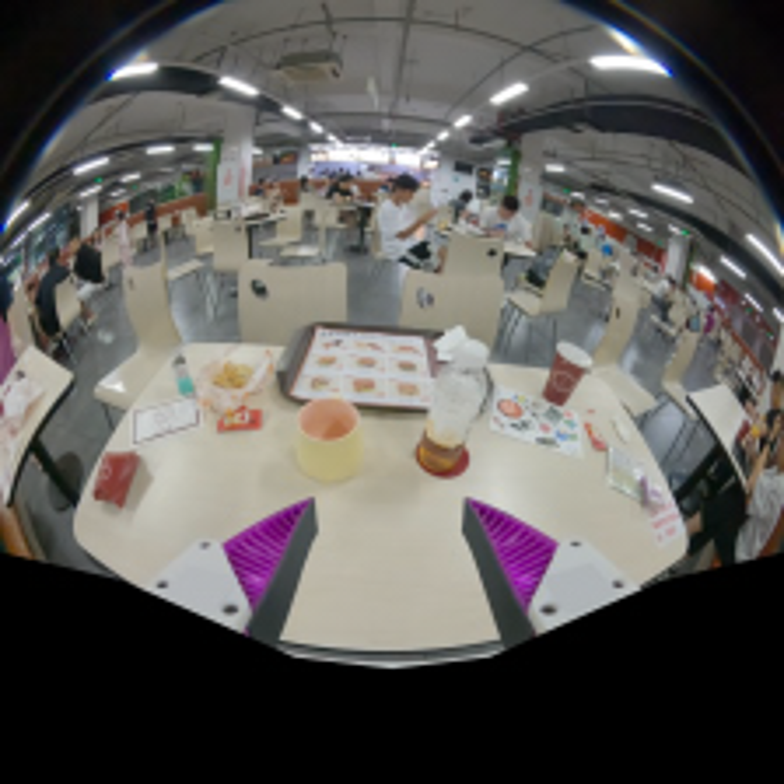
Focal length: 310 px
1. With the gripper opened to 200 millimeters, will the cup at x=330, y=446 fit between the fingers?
yep
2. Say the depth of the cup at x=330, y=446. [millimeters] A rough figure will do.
approx. 378 millimeters
